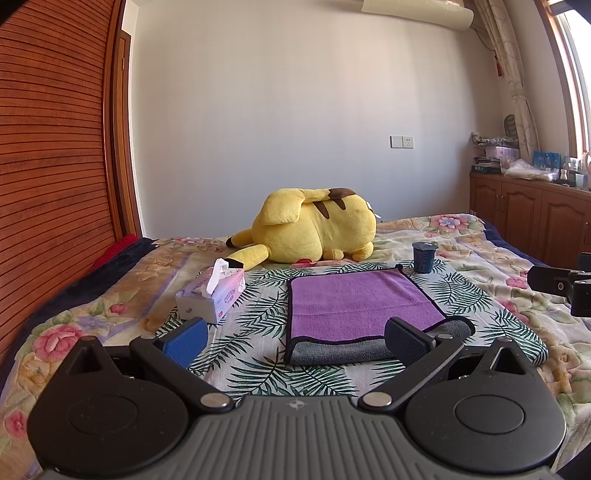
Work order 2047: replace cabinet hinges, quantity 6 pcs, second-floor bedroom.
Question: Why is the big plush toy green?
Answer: It's yellow, not green.

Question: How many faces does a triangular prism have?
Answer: A triangular prism has five faces.

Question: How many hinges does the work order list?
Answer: The work order lists 6 pcs.

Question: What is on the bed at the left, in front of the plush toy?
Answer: A box of tissues.

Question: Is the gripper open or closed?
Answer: The gripper is open.

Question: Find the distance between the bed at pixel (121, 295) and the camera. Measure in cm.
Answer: 55.2

